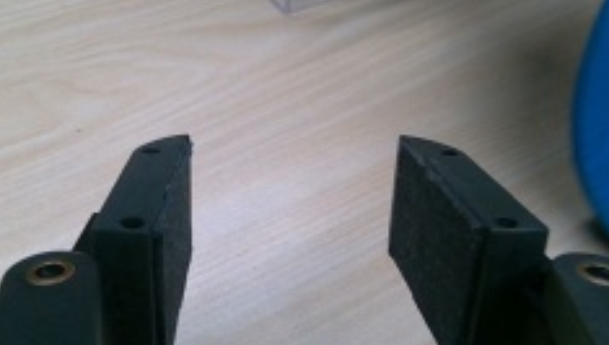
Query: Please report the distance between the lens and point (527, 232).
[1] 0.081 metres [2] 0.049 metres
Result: [1]
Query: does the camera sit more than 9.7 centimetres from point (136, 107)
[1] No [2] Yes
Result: [2]
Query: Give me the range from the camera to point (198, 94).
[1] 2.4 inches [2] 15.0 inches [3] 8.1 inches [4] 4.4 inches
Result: [3]
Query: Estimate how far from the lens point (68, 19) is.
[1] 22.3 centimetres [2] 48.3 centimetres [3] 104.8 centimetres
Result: [1]
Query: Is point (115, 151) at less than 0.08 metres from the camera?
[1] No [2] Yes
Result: [1]
